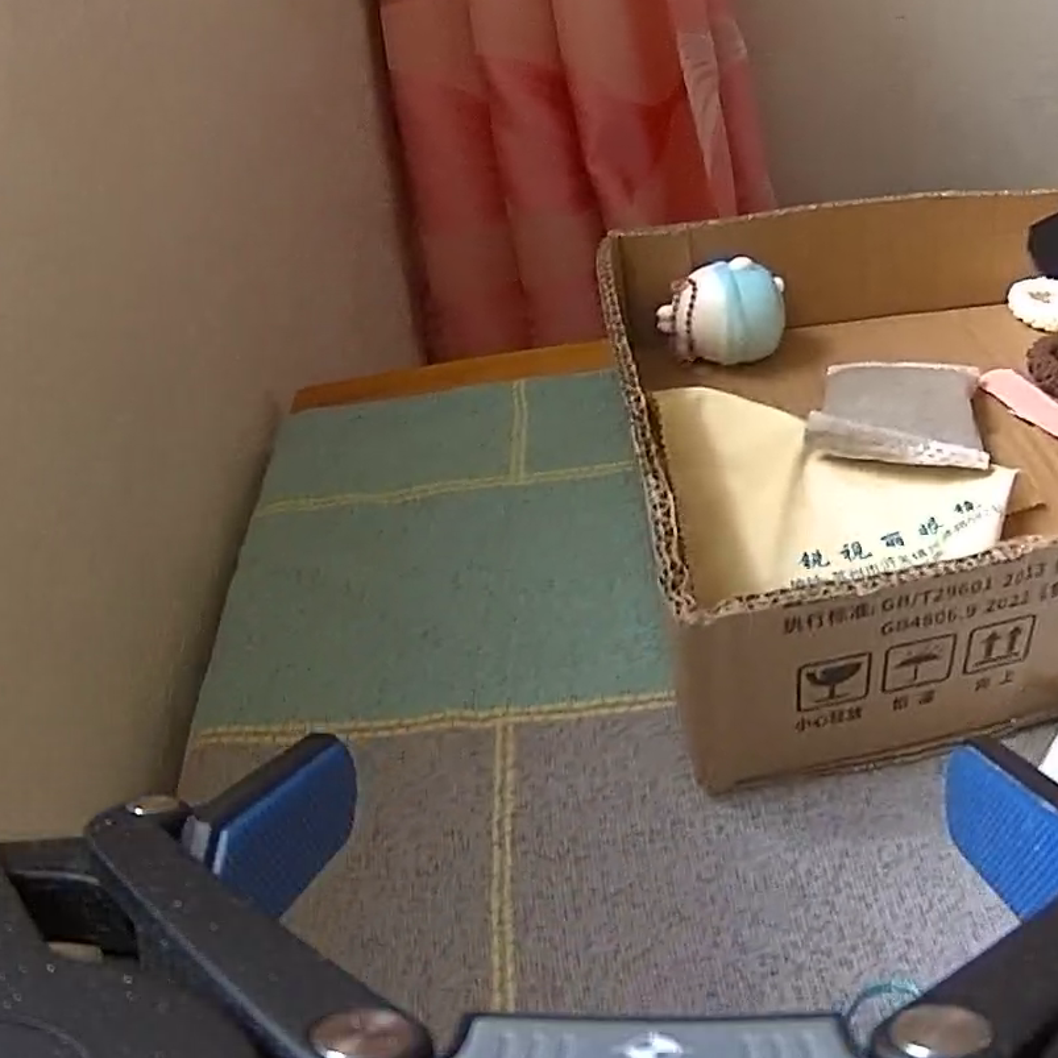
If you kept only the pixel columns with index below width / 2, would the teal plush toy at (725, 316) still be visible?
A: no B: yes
A

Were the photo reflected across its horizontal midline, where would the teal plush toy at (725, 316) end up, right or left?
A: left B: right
B

